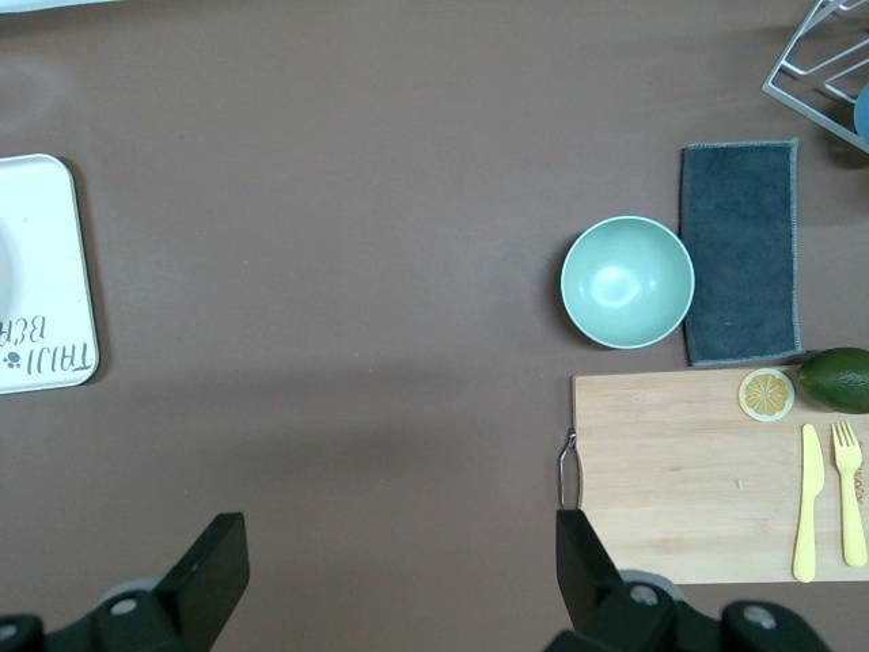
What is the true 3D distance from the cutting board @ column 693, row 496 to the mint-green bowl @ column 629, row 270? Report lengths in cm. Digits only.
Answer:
25.5
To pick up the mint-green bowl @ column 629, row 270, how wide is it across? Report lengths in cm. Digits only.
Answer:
13.1
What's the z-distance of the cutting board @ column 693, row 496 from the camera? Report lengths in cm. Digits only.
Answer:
56.8
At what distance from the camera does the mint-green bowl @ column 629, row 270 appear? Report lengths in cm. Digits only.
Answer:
56.2
